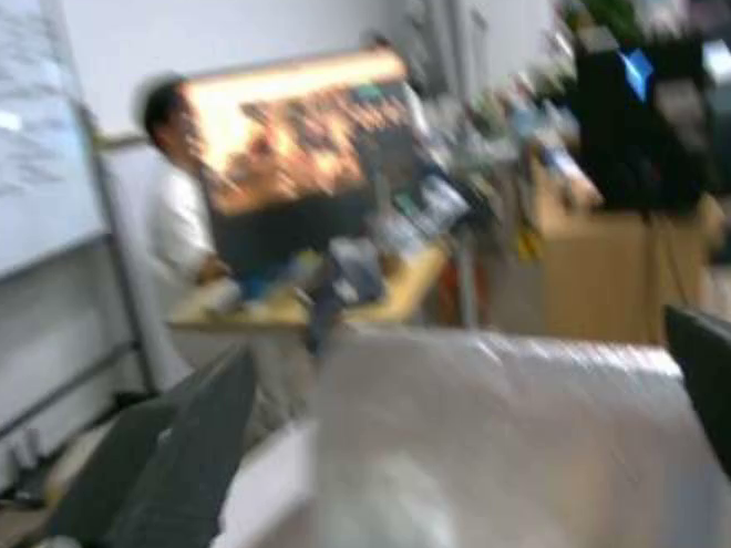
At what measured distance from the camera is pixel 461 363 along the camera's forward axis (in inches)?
13.39

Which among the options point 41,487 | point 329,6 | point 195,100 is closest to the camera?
point 195,100

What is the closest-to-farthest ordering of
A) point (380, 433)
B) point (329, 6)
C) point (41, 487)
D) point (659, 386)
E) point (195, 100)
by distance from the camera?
point (659, 386)
point (380, 433)
point (195, 100)
point (41, 487)
point (329, 6)

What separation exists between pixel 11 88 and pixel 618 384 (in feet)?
8.768

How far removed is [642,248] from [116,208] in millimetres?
2446

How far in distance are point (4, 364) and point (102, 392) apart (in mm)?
507

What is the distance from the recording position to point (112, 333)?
302.1cm

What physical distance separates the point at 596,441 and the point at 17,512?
2.744m

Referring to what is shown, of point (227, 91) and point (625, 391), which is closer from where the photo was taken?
point (625, 391)

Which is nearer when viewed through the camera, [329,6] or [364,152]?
[364,152]

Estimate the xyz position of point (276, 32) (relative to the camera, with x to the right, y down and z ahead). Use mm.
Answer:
(-654, -1348, 4138)

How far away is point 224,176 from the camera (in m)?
1.350

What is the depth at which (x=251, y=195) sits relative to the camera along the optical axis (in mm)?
1375

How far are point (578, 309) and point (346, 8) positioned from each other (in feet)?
13.435

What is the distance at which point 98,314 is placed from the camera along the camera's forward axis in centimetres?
294.8

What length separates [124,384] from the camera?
3.032 meters

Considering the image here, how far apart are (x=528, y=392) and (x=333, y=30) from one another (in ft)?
15.743

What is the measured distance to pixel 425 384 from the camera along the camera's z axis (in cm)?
35.3

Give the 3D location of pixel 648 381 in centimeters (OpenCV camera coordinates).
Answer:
(15.9, 4.5, 28.9)

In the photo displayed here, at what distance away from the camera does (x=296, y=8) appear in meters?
4.361

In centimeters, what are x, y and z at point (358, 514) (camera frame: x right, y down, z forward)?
(-0.4, 12.1, 36.1)

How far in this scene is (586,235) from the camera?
4.441ft

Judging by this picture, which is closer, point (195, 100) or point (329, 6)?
point (195, 100)
